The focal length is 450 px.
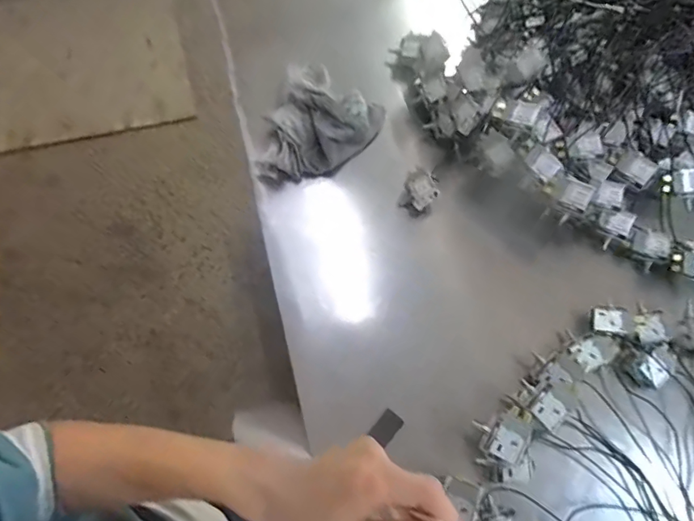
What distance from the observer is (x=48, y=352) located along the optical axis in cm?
123.4

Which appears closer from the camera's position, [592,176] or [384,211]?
[592,176]

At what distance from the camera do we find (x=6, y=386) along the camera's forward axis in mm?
1205

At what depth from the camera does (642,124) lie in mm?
677

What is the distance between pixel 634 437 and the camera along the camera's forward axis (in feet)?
1.724

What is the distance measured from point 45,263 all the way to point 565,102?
4.543 feet

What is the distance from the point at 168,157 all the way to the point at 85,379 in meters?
0.744

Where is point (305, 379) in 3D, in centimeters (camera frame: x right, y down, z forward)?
(-4.9, 14.2, 53.6)

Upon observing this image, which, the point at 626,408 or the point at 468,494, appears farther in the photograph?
the point at 626,408

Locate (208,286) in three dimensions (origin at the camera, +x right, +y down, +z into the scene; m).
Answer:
(-0.417, 0.080, 1.361)

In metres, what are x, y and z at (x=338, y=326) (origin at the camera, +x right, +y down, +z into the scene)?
(-0.011, 0.086, 0.591)

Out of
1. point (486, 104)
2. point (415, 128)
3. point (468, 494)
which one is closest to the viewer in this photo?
point (468, 494)

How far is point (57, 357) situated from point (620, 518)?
4.327 feet

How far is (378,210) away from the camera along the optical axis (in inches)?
26.57

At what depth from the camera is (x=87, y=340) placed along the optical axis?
1.244 metres

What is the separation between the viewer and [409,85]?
0.726 meters

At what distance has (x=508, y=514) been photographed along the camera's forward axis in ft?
1.514

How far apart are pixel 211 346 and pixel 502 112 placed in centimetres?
102.4

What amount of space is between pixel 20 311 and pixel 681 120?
158.7 cm

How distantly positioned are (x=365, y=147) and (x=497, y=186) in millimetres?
208

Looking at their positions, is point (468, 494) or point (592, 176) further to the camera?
point (592, 176)

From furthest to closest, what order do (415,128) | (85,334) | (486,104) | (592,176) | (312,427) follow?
(85,334), (415,128), (486,104), (592,176), (312,427)

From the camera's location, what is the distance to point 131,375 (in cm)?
124.5
